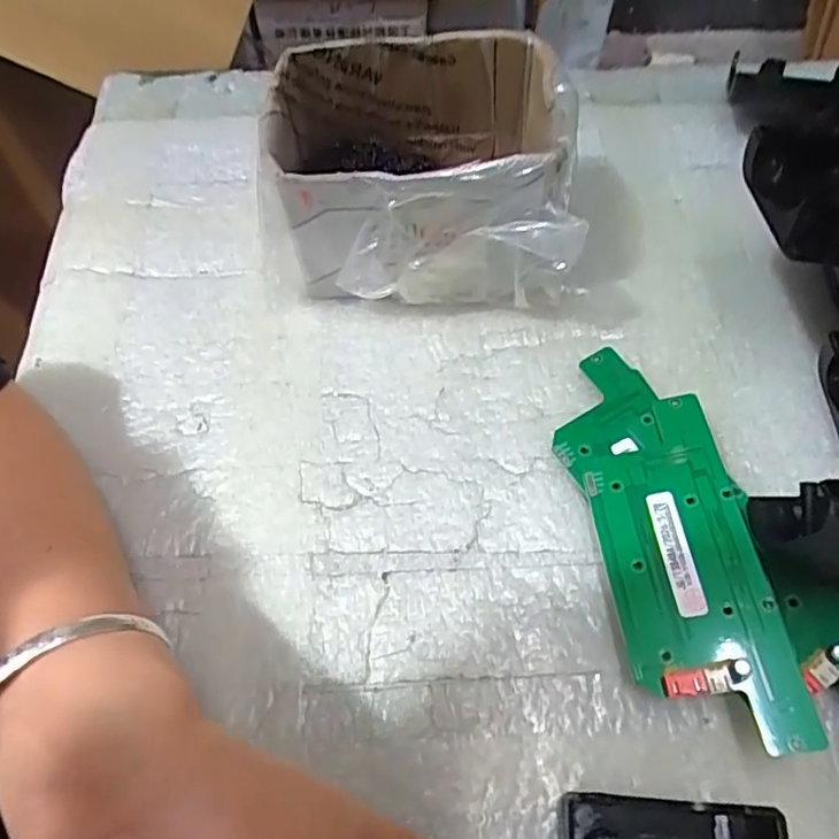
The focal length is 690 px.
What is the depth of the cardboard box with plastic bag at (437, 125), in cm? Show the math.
Edges: (264, 151), (576, 151)
Real size ≈ 14.8 cm
Size in pixels = 576 - 264 = 312 px
Distance = focal length * real size / size in pixels = 690 * 14.8 / 312 = 32.7 cm
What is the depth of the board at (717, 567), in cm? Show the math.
Edges: (652, 402), (776, 755)
Real size ≈ 14.2 cm
Size in pixels = sqrt((776 - 652)^2 + (755 - 402)^2) = 374 px
Distance = focal length * real size / size in pixels = 690 * 14.2 / 374 = 26.2 cm
